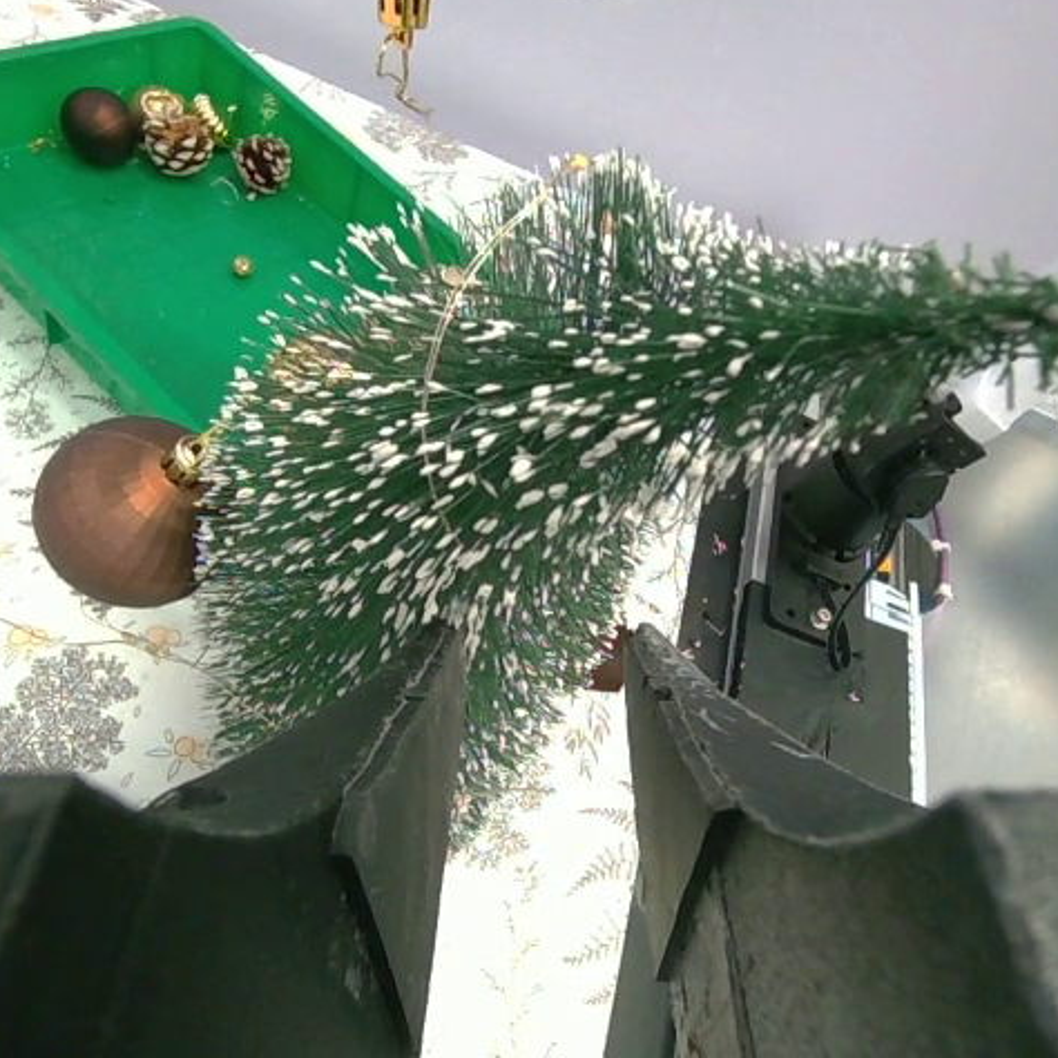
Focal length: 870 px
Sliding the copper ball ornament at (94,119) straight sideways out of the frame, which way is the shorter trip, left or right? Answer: left
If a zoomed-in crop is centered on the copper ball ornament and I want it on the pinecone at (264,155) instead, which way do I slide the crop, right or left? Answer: right
